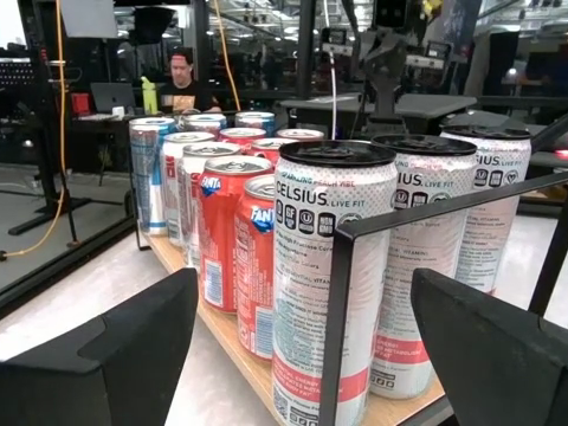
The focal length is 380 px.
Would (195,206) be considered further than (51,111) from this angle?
No

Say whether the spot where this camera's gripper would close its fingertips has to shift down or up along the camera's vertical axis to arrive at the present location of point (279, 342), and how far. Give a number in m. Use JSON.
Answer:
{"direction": "down", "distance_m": 0.049}

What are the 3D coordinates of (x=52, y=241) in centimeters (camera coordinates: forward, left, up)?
(234.8, 146.7, -18.4)

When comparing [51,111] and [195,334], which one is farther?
[51,111]

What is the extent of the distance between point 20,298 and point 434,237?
410mm

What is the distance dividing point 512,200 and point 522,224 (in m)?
0.47

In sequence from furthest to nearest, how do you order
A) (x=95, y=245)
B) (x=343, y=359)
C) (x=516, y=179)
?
1. (x=95, y=245)
2. (x=516, y=179)
3. (x=343, y=359)

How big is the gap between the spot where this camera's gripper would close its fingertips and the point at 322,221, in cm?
5.7

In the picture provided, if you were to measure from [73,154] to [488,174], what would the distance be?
12.103ft

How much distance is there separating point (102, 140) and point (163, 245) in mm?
3252

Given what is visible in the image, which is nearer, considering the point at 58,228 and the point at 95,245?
the point at 95,245

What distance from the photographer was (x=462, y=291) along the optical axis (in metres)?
0.09

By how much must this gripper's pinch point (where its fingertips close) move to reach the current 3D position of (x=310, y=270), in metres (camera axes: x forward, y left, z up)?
(0.064, -0.007, -0.006)

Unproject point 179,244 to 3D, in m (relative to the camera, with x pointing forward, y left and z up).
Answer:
(0.426, 0.118, -0.035)

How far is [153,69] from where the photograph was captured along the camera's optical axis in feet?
10.46

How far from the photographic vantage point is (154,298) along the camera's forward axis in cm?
8.2

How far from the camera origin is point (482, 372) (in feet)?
0.26

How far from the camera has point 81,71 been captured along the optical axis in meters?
2.55

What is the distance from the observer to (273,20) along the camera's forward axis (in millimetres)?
3338

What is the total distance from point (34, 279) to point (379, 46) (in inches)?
20.05

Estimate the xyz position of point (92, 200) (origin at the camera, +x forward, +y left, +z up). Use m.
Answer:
(2.953, 1.512, 0.097)

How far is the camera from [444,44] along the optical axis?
513 millimetres

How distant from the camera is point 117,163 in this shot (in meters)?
3.35

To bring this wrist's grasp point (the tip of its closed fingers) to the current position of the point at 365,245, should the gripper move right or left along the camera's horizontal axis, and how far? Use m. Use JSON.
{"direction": "right", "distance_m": 0.030}

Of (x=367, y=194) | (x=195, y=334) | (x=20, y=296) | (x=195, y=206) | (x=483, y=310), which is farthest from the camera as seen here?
(x=20, y=296)

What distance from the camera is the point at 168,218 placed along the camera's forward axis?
436 mm

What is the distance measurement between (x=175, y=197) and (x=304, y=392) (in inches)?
10.11
